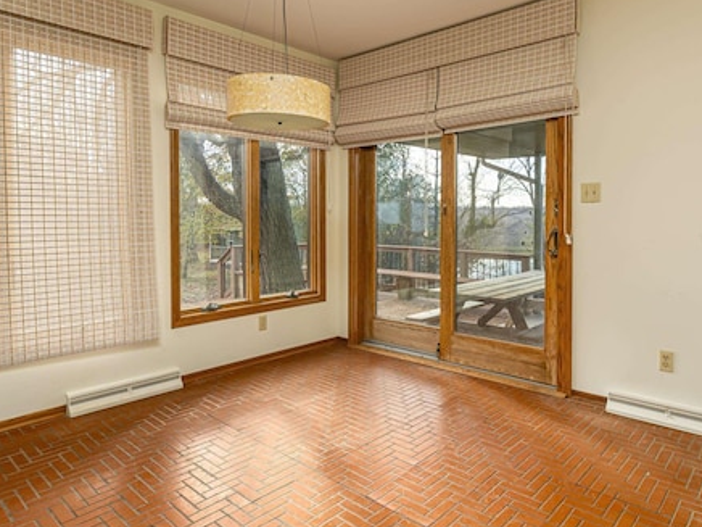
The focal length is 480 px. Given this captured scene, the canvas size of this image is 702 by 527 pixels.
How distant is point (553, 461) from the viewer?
239cm

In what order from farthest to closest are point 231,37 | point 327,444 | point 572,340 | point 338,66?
point 338,66
point 231,37
point 572,340
point 327,444

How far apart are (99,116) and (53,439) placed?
2013 millimetres

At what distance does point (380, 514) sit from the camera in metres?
2.05

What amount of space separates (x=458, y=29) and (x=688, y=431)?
10.6ft

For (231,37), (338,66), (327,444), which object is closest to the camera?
(327,444)

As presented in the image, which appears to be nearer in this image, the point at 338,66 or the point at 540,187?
the point at 540,187

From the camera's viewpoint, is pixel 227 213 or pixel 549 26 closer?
pixel 549 26

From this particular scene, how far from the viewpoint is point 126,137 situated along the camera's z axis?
11.5 ft

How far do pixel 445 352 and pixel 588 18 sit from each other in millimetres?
2752

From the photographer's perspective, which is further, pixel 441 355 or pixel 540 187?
pixel 441 355

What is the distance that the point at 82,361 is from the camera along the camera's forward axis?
3.43m

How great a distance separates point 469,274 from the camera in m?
3.95

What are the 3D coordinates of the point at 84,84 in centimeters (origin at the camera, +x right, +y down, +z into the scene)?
(-169, -115, 332)

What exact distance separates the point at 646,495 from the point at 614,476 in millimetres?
186

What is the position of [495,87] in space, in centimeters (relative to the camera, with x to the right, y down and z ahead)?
(109, -131, 346)

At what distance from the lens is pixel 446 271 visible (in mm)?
4059

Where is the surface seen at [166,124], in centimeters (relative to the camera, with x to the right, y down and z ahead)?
(-131, -101, 367)

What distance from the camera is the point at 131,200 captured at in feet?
11.6

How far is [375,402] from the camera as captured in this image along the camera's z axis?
3343 millimetres

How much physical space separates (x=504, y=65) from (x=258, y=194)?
2.29m

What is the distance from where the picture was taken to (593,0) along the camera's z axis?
301 centimetres

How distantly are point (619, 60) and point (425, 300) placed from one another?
2.45 metres
